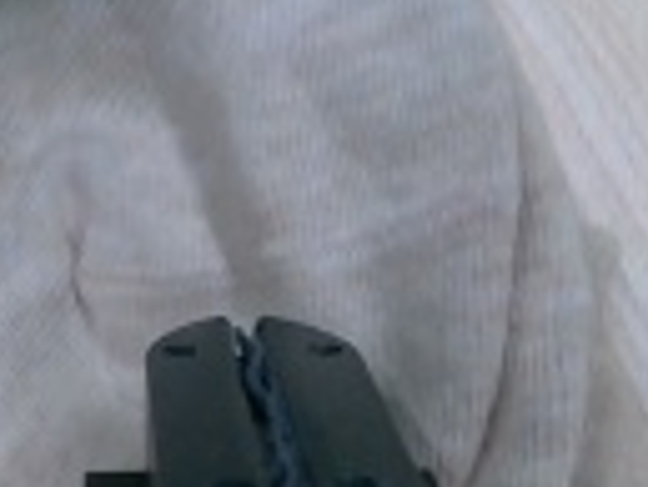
Operator: I'm trying to figure out if pixel <313, 358> or pixel <118, 82> is closer to the camera. Which?
Options: pixel <313, 358> | pixel <118, 82>
Robot: pixel <313, 358>
Operator: Quick one: depth of the cloth located at <243, 107>?
Options: 6.9 cm | 12.6 cm
Robot: 12.6 cm
Operator: How far away does pixel <324, 469> sit from the point where this was shot?
Options: 6.6 cm | 4.0 cm
Robot: 6.6 cm
Operator: camera to pixel <540, 369> distance pls
Options: 51.1 cm | 6.1 cm | 25.1 cm | 12.3 cm
Robot: 12.3 cm
